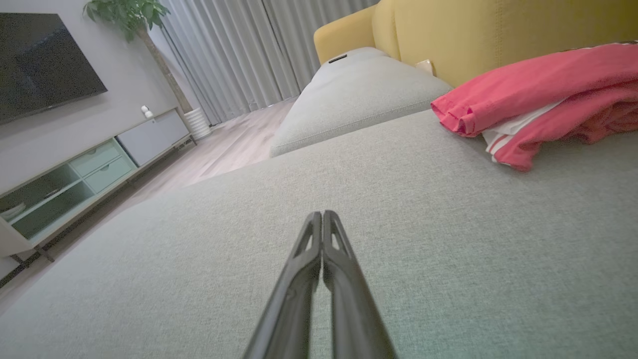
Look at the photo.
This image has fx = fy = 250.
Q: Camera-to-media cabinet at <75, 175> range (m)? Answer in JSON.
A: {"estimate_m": 1.74}
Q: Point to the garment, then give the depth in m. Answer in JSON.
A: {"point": [538, 99], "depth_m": 0.20}
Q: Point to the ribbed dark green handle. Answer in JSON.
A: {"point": null}
